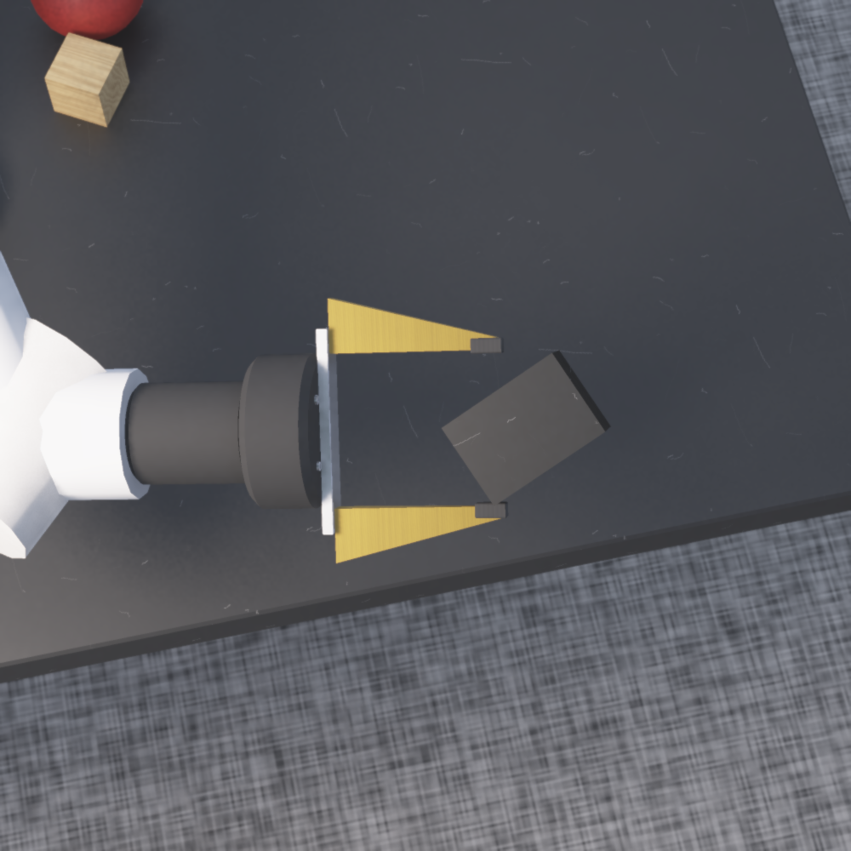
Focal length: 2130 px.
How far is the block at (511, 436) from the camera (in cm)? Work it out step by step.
Real span ≈ 7.1 cm
Opposite edges: (468, 466), (584, 388)
Span in the image = √((584 - 468)² + (466 - 388)²) = 140 px
Depth = focal length × real span / span in the image = 2130 × 7.1 / 140 = 108.0 cm
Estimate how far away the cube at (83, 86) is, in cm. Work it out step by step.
Real span ≈ 5.2 cm
Opposite edges: (75, 116), (98, 41)
Span in the image = √((98 - 75)² + (116 - 41)²) = 78 px
Depth = focal length × real span / span in the image = 2130 × 5.2 / 78 = 142.0 cm
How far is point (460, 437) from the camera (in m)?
1.075
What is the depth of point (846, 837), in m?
2.048
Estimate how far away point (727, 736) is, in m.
2.092
